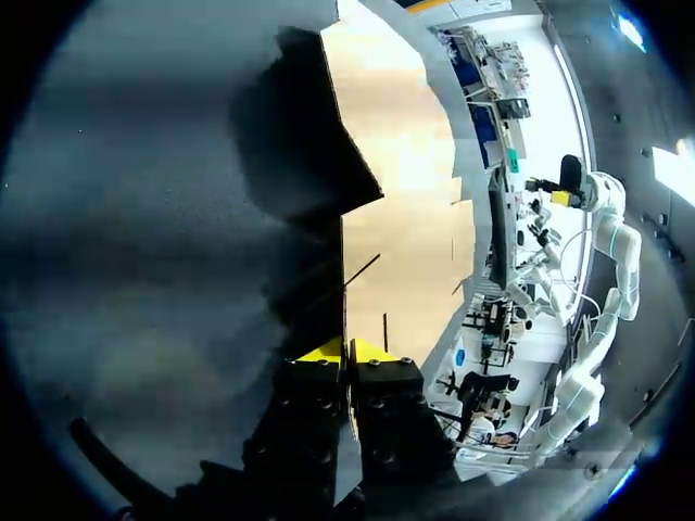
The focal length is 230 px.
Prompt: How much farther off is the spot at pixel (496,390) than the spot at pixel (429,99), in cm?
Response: 197.8 cm farther.

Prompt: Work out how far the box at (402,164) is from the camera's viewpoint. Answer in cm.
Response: Estimated at 20.8 cm.

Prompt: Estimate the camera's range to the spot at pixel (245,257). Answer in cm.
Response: Somewhere near 10.8 cm.

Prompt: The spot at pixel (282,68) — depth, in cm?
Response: Estimated at 11.1 cm.

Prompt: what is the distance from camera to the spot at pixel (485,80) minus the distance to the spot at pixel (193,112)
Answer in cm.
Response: Around 247.9 cm deeper.

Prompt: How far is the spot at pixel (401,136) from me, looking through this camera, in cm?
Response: The spot at pixel (401,136) sits about 20.8 cm away.

